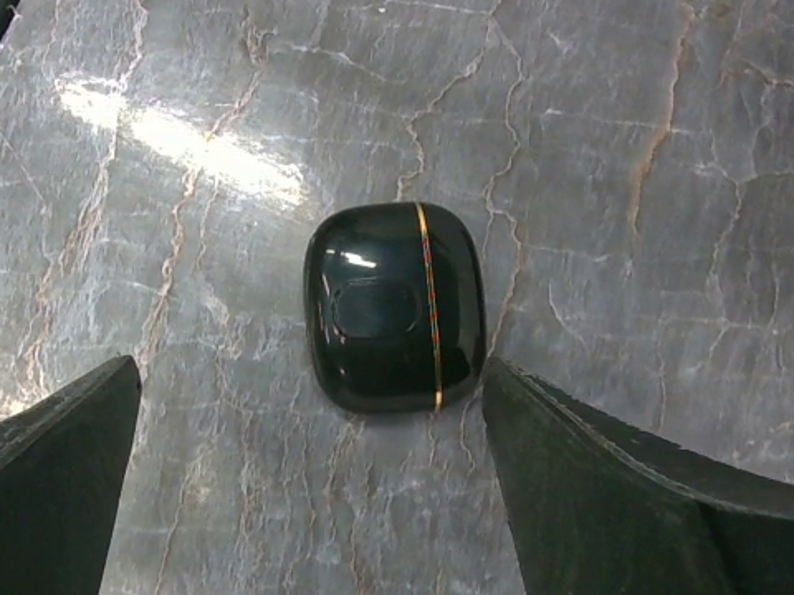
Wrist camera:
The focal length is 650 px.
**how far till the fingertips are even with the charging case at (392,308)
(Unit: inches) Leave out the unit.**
0.6

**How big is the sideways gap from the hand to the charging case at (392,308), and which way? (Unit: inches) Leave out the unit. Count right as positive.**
0.8

